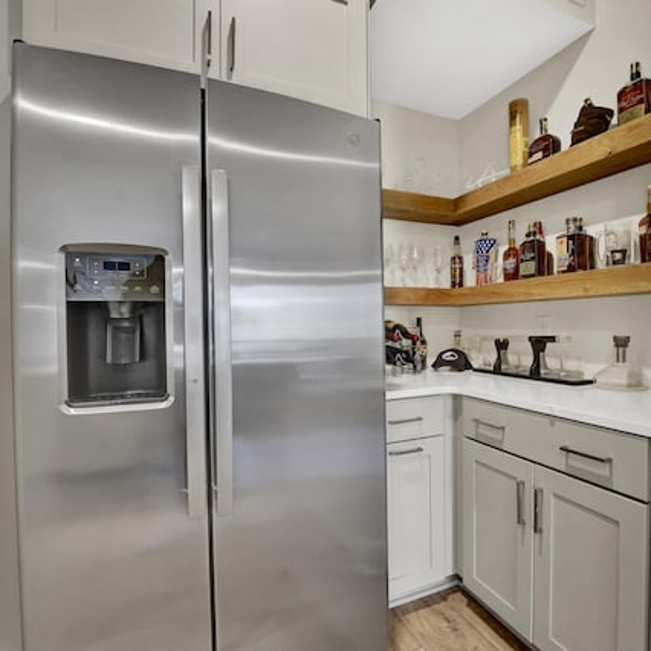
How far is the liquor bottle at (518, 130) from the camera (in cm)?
187.1
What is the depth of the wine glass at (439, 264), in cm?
228.1
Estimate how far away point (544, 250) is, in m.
1.81
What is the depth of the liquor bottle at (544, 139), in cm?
171.9
